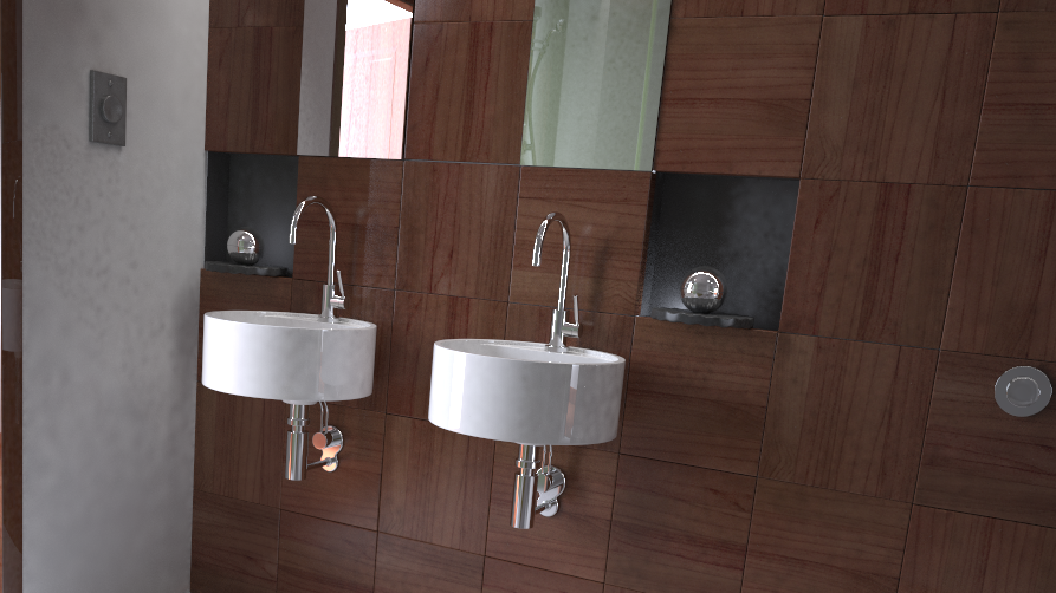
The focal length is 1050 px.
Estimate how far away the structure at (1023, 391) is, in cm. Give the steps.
Edge pixels: (994, 391), (1051, 391)
Actual size ≈ 11.0 cm
Size in pixels = 1051 - 994 = 57 px
Distance from the camera = focal length · actual size / size in pixels = 1050 · 11.0 / 57 = 202.6 cm
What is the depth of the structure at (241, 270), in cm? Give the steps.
Edge pixels: (203, 264), (290, 272)
Actual size ≈ 23.7 cm
Size in pixels = √((290 - 203)² + (272 - 264)²) = 87 px
Distance from the camera = focal length · actual size / size in pixels = 1050 · 23.7 / 87 = 286.0 cm
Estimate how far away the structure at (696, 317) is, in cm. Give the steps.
Edge pixels: (651, 313), (753, 323)
Actual size ≈ 22.5 cm
Size in pixels = √((753 - 651)² + (323 - 313)²) = 102 px
Distance from the camera = focal length · actual size / size in pixels = 1050 · 22.5 / 102 = 231.6 cm
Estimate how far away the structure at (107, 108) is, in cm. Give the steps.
Edge pixels: (108, 73), (107, 143)
Actual size ≈ 17.0 cm
Size in pixels = √((108 - 107)² + (143 - 73)²) = 70 px
Distance from the camera = focal length · actual size / size in pixels = 1050 · 17.0 / 70 = 255.0 cm
